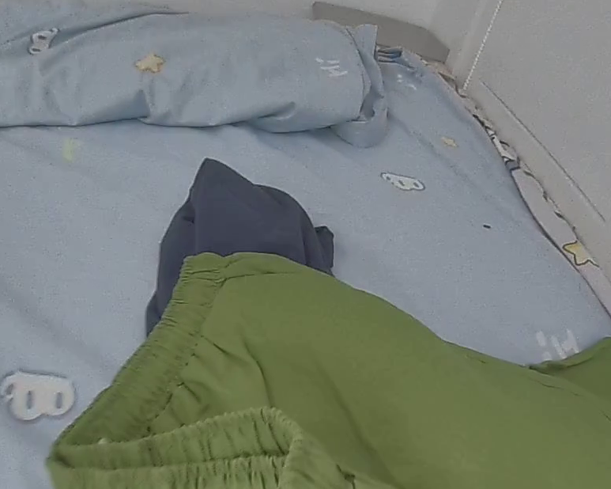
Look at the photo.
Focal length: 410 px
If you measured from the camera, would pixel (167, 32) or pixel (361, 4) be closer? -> Pixel (167, 32).
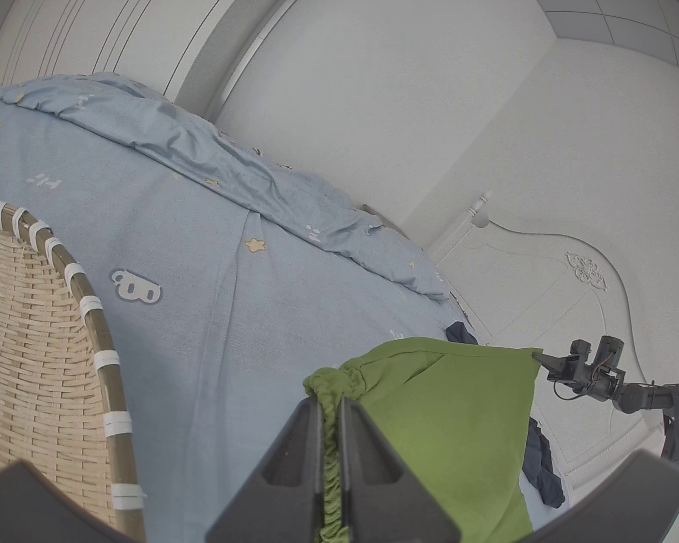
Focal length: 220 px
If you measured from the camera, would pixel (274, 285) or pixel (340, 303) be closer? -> Pixel (274, 285).
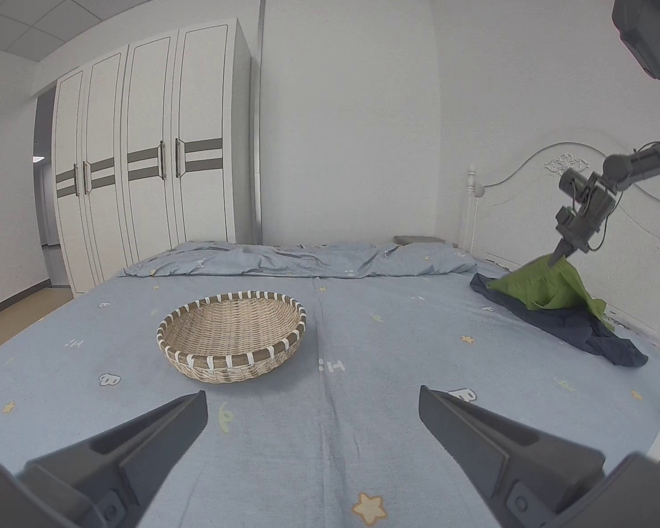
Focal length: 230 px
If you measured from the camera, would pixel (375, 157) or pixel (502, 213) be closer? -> Pixel (502, 213).
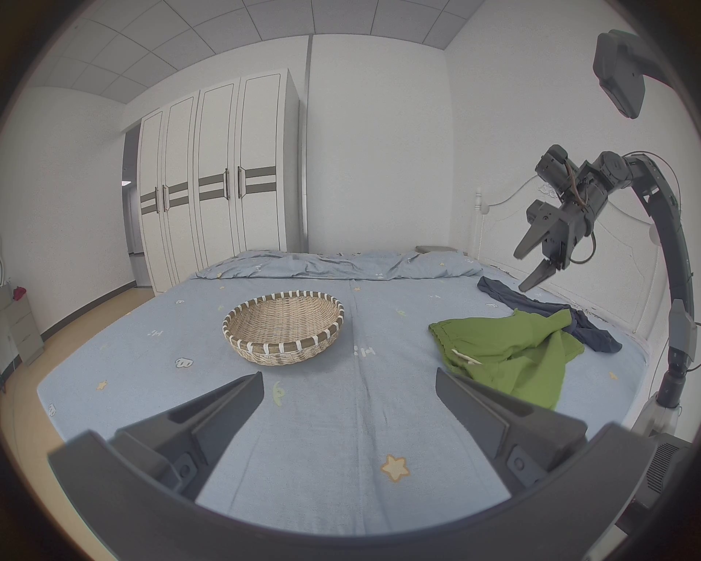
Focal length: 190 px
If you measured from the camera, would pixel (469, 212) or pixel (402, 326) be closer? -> Pixel (402, 326).
